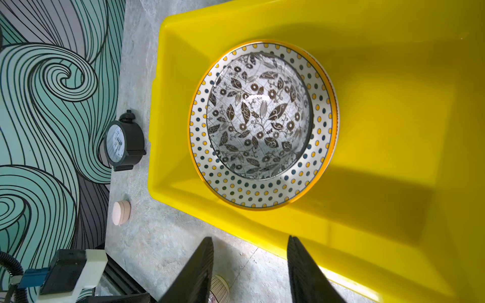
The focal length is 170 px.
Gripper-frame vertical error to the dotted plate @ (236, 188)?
Down by 0.072 m.
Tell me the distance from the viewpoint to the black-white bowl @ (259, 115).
0.204 m.
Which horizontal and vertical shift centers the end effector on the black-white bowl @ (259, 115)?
Right by 0.015 m; up by 0.029 m.
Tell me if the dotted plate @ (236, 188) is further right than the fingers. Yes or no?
No.
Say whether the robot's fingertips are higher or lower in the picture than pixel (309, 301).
Higher.
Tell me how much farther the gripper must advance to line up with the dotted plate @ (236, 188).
0.135 m.
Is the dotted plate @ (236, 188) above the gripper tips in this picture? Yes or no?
Yes.
